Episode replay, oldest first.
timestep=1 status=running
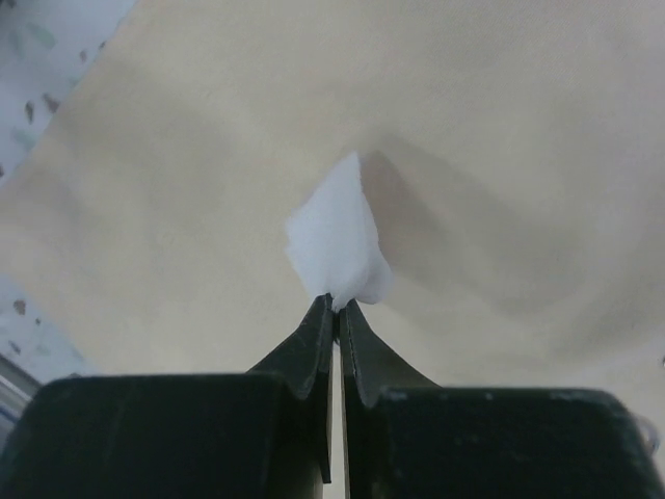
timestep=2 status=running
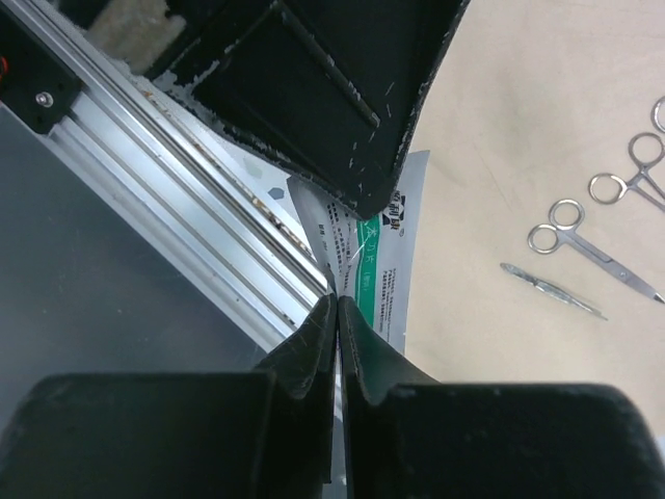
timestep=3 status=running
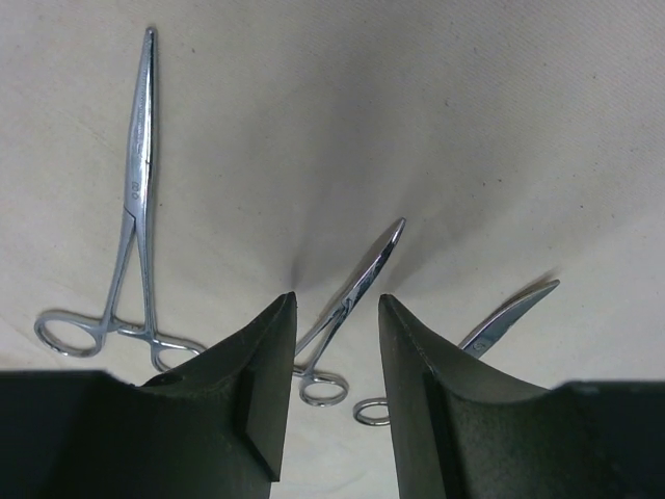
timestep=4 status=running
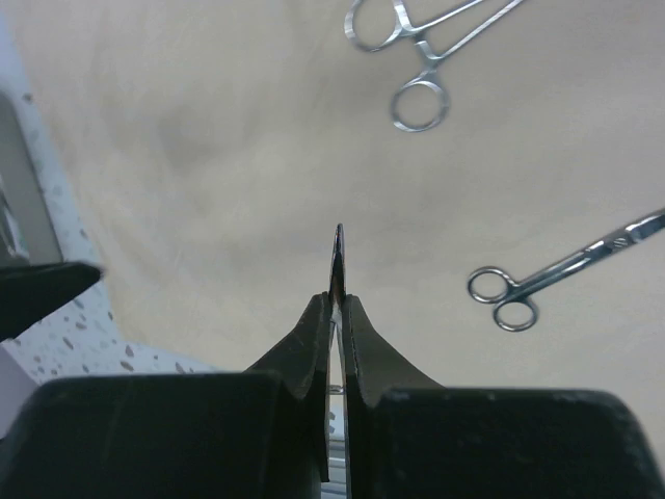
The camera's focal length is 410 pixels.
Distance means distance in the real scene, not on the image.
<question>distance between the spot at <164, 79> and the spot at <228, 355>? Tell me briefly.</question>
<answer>About 25.7cm, straight-line.</answer>
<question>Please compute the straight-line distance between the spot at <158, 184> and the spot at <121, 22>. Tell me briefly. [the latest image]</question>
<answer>Straight line: 11.2cm.</answer>
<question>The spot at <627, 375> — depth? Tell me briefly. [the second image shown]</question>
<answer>Looks like 38.9cm.</answer>
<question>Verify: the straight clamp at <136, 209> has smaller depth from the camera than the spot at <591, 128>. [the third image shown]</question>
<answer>no</answer>
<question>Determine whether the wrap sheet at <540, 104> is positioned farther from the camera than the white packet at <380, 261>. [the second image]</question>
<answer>yes</answer>
